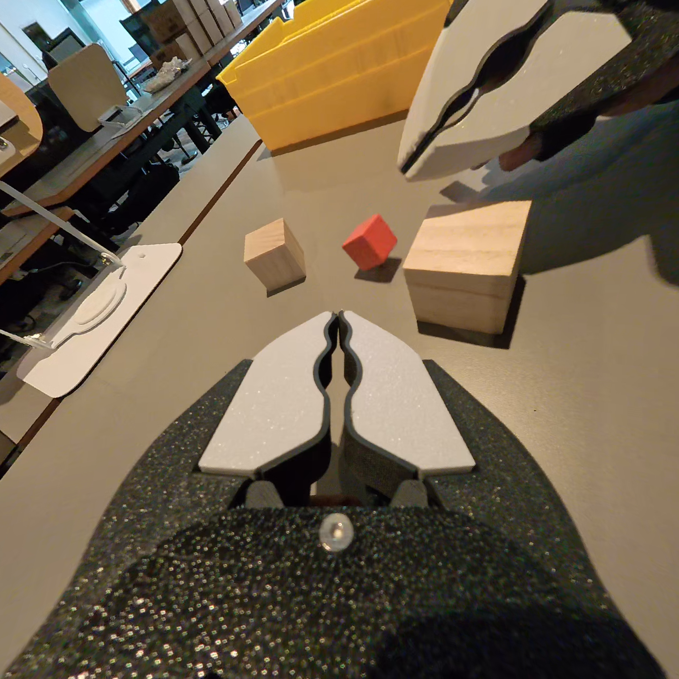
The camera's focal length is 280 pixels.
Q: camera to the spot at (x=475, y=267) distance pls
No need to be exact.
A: 5in
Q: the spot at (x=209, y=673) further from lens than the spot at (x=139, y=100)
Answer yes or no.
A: no
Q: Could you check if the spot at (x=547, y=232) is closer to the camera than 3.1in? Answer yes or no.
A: no
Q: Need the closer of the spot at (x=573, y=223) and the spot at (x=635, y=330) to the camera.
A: the spot at (x=635, y=330)
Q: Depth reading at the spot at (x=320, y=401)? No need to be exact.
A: 3in
